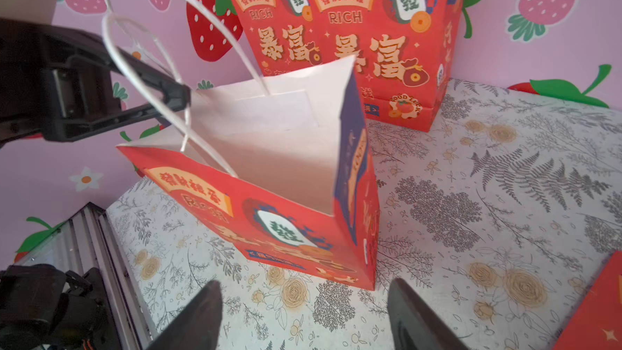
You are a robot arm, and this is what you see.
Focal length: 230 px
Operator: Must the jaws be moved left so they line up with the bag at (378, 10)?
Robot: No.
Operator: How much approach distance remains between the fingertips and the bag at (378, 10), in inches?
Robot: 13.2
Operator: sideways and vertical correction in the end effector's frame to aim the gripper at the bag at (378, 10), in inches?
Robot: 4.2 right and 4.7 up
